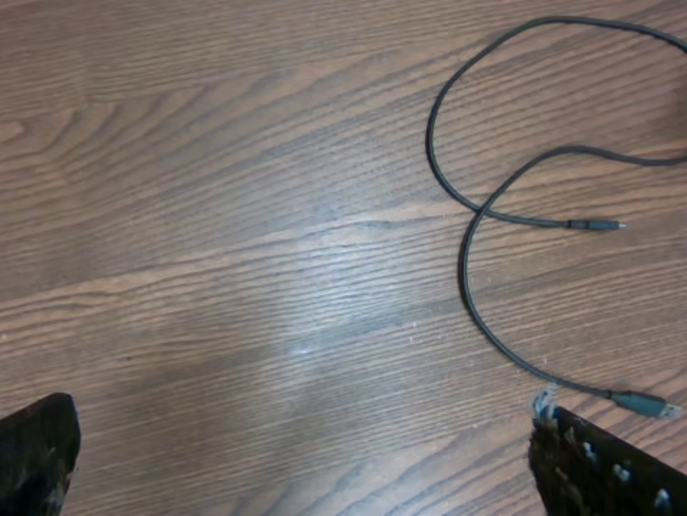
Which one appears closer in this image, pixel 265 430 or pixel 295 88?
pixel 265 430

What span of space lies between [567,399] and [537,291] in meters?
0.078

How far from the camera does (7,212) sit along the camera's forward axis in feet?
0.986

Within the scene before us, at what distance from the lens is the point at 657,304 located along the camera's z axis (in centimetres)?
35.9

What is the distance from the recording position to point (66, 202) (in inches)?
12.10

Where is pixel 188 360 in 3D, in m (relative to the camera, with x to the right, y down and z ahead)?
(-0.104, 0.068, 0.304)

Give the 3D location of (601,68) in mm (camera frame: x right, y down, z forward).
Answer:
(206, -152, 384)

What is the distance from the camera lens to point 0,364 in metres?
0.286

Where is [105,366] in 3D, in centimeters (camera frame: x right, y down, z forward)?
(-15.7, 7.1, 29.5)

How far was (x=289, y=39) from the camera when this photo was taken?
0.350 meters

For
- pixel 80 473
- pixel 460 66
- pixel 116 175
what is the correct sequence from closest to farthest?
pixel 80 473 → pixel 116 175 → pixel 460 66

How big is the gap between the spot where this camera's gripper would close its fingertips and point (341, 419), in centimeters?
23.0

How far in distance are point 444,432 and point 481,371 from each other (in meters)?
0.049

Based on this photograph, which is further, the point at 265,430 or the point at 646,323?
the point at 646,323

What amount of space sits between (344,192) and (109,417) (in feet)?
0.718

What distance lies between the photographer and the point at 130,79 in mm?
327

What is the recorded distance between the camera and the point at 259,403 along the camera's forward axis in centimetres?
30.6

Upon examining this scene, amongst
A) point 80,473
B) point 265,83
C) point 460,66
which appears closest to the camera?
point 80,473

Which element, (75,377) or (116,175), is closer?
(75,377)

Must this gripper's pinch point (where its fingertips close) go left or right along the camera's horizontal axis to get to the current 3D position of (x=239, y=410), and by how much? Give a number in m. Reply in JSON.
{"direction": "left", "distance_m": 0.062}

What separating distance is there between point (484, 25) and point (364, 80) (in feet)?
0.363

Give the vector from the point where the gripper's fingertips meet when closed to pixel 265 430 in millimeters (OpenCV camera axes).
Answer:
(-44, 80, 209)

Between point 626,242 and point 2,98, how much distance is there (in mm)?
468

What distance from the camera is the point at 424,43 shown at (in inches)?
14.37

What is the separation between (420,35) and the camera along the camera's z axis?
366 mm

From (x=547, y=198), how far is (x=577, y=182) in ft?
0.093

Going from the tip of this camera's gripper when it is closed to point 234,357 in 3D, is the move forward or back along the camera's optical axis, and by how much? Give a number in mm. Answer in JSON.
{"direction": "forward", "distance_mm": 213}
